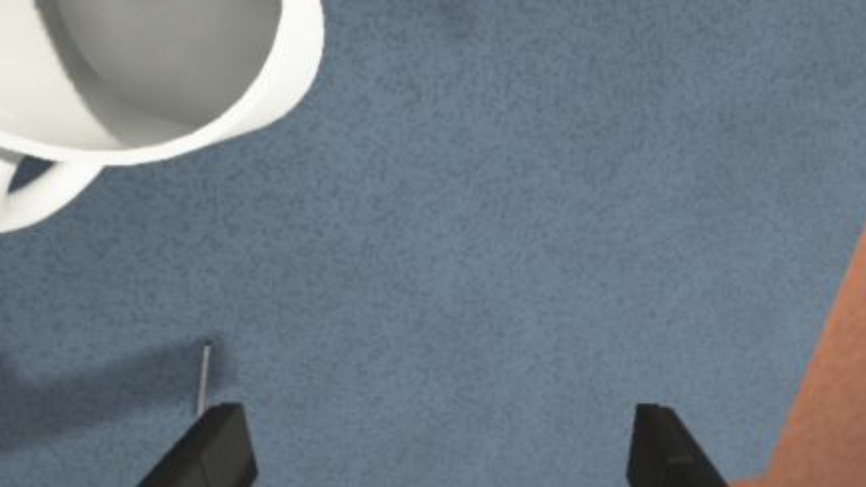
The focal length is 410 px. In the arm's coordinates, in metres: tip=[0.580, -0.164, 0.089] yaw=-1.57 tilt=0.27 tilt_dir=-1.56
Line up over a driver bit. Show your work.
Driver bit: pixel (203, 378)
Going straight down, the gripper lands at: (401, 289)
Gap right in the image ≈ -0.093 m
Gap up in the image ≈ -0.031 m
Image right, in the arm's axes = (cos(yaw), sin(yaw)) = (cos(-1.57), sin(-1.57)) = (0.001, -1.000)
Image up, in the arm's axes = (-sin(yaw), cos(yaw)) = (1.000, 0.001)
Move = gap right × image right + gap up × image up = -0.093 × (0.001, -1.000) + (-0.031) × (1.000, 0.001) = (-0.031, 0.093) m
New position = tip + move = (0.580, -0.164) + (-0.031, 0.093) = (0.549, -0.071) m
Length of the move = √((-0.031)² + 0.093²) = 0.098 m
Lined up to begin with (within 0.02 m)? 0.098 ≥ 0.02, so no
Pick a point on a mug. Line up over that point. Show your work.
Mug: pixel (118, 16)
Going straight down, the gripper lands at: (401, 289)
Gap right in the image ≈ -0.090 m
Gap up in the image ≈ 0.119 m
Image right, in the arm's axes = (cos(yaw), sin(yaw)) = (cos(-1.57), sin(-1.57)) = (0.001, -1.000)
Image up, in the arm's axes = (-sin(yaw), cos(yaw)) = (1.000, 0.001)
Move = gap right × image right + gap up × image up = -0.090 × (0.001, -1.000) + 0.119 × (1.000, 0.001) = (0.119, 0.090) m
New position = tip + move = (0.580, -0.164) + (0.119, 0.090) = (0.699, -0.074) m
Length of the move = √(0.119² + 0.090²) = 0.149 m
Lined up to begin with (within 0.02 m)? 0.149 ≥ 0.02, so no
